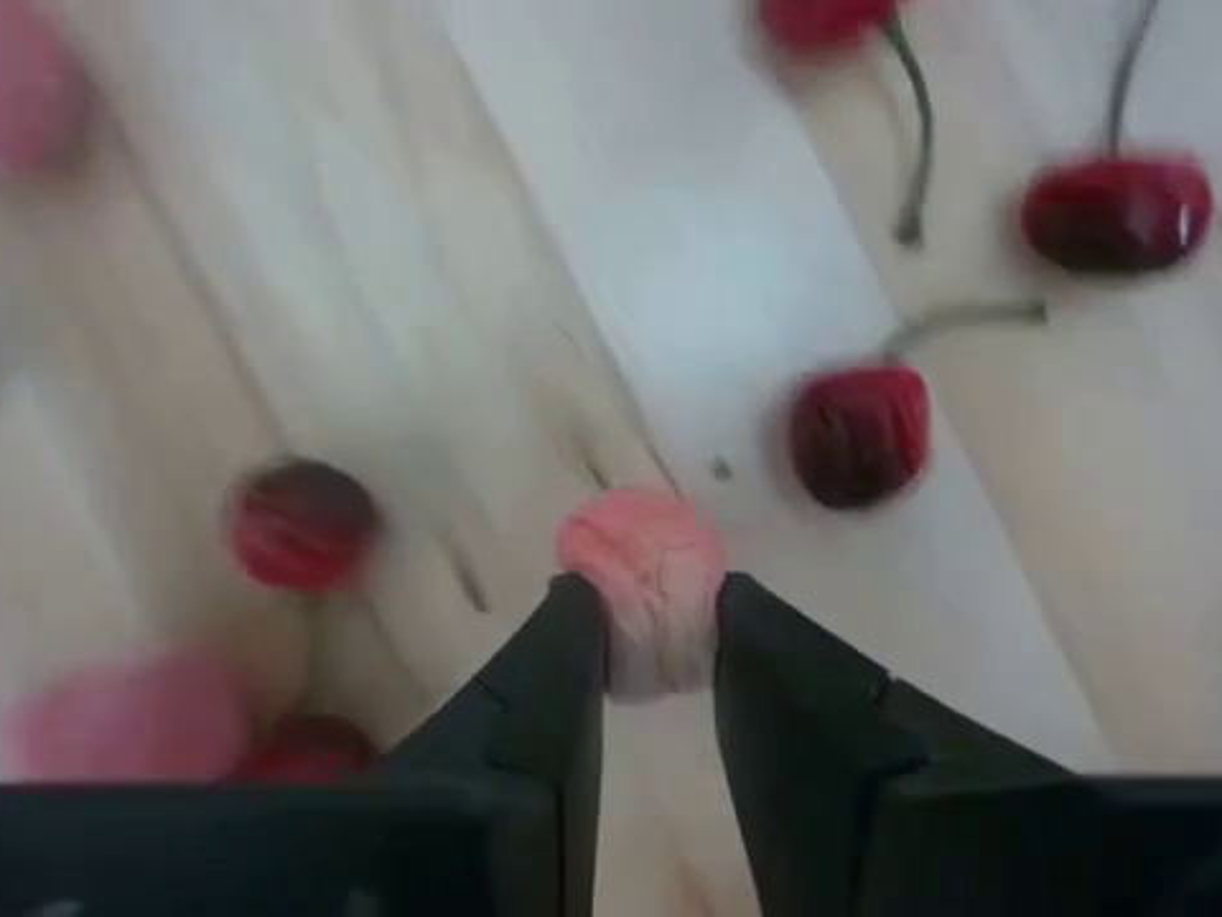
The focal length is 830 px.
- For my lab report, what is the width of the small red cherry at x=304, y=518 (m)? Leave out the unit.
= 0.021
